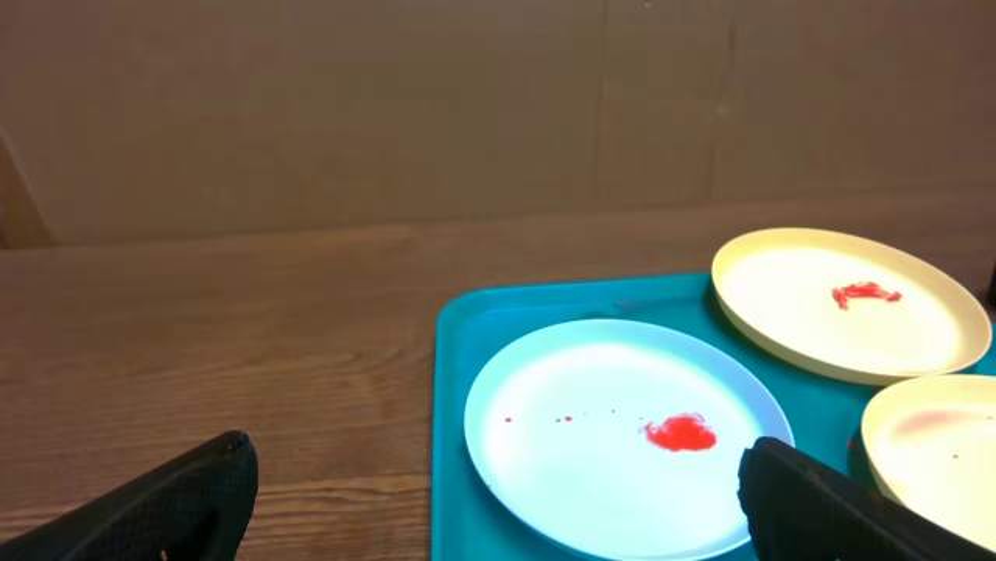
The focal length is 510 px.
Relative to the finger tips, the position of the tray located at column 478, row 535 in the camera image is lower.
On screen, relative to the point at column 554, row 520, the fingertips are higher.
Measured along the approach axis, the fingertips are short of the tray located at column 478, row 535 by 10.5 centimeters.
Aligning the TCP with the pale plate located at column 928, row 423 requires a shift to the right.
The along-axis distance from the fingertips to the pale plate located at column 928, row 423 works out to 16.3 centimeters.
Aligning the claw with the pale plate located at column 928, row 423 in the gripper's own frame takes 25.9 centimeters to the right and 13.7 centimeters down.
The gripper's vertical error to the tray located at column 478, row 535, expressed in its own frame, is 15.9 centimeters down.
